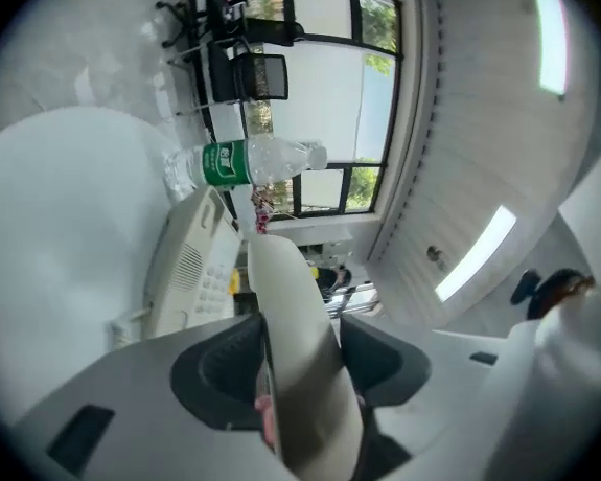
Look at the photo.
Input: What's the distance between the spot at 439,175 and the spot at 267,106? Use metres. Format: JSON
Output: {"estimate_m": 2.52}
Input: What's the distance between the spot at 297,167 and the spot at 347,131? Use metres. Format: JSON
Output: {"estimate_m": 2.48}
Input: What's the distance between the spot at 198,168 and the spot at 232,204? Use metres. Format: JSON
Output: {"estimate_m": 2.24}
